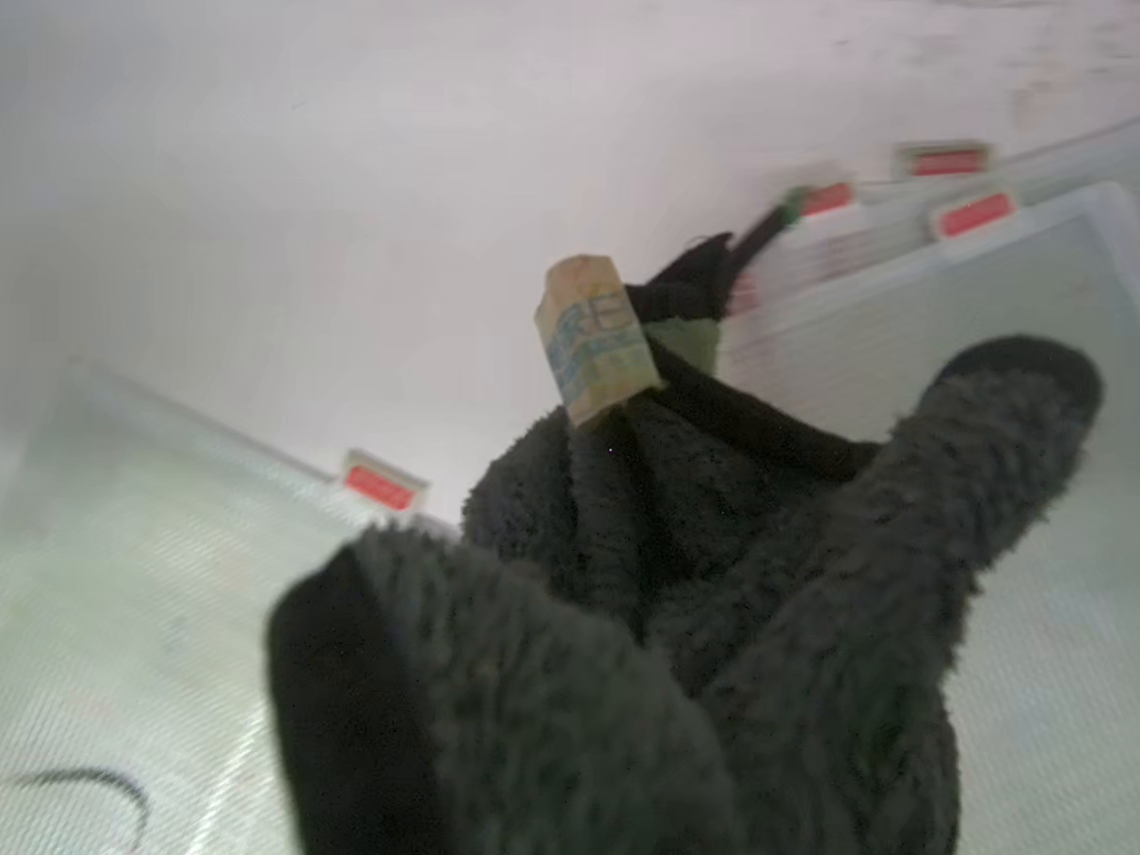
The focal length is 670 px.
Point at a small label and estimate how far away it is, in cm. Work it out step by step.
Location: (368, 477)
Edge pixels: (344, 465), (421, 502)
Apparent span = sqrt((421 - 344)^2 + (502 - 465)^2) = 85 px
Actual span: about 3.0 cm
Depth = focal length * actual span / apparent span = 670 * 3.0 / 85 = 23.6 cm
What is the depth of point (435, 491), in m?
0.23
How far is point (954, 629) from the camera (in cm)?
7.8
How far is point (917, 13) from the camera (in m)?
0.25
